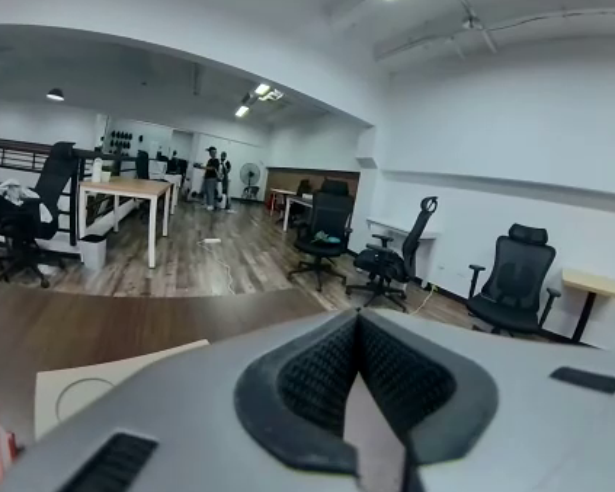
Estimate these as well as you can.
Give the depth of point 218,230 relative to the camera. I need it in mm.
3574
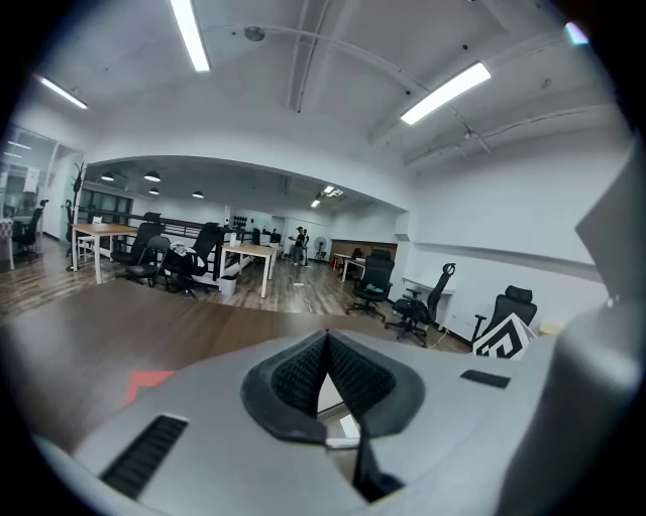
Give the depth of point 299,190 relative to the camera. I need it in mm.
4862
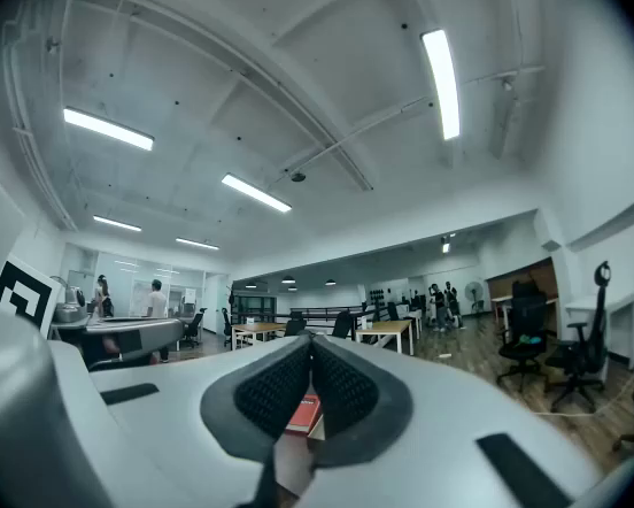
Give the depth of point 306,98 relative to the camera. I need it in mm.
1491
